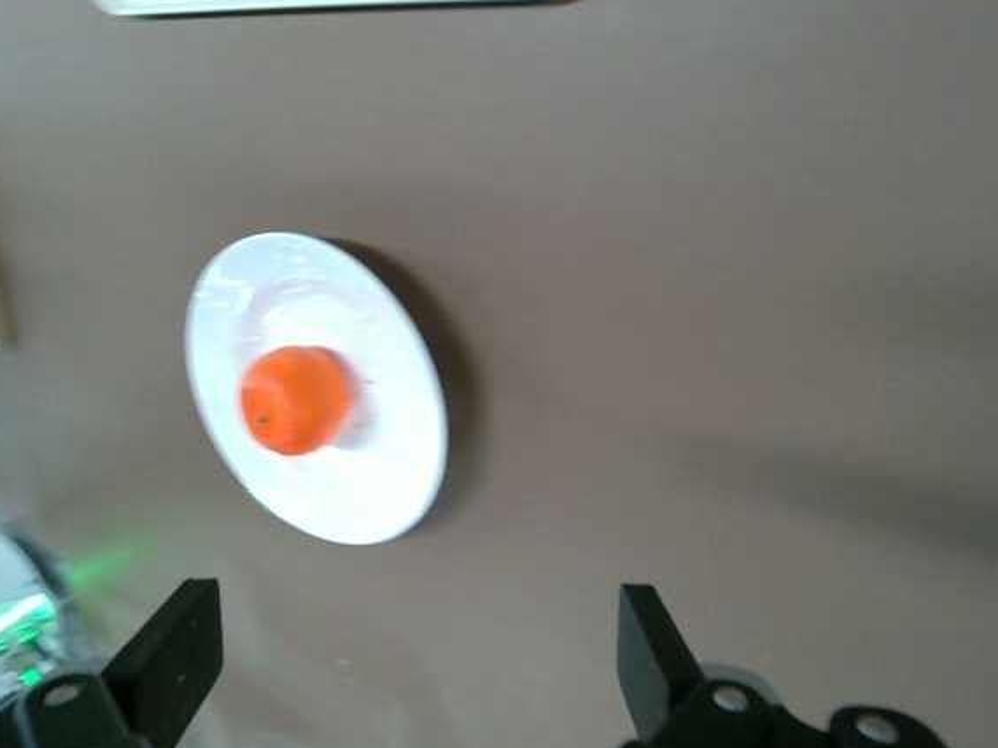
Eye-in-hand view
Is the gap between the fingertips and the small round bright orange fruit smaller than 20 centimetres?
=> No.
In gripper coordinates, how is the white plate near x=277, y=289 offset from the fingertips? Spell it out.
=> Left by twelve centimetres, then up by seven centimetres, then forward by thirty-two centimetres.
